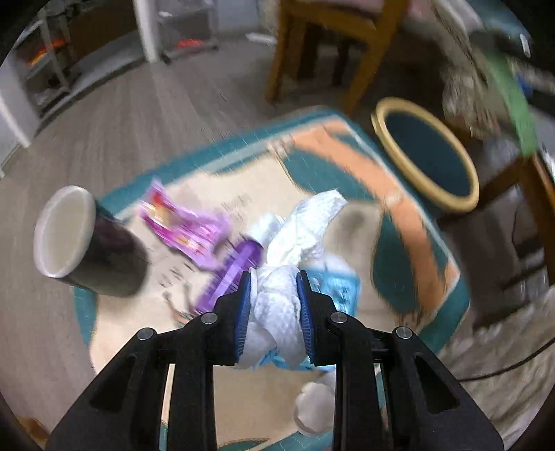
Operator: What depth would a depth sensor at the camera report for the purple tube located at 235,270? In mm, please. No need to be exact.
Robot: Approximately 195mm
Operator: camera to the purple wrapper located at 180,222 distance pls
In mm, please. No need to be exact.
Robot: Approximately 212mm
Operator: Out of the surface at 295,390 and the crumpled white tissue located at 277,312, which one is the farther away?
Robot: The surface at 295,390
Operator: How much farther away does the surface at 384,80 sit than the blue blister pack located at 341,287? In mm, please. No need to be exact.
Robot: Approximately 723mm
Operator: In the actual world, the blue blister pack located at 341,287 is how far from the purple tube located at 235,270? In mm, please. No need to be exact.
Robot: Approximately 102mm
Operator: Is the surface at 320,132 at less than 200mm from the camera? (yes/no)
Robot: No
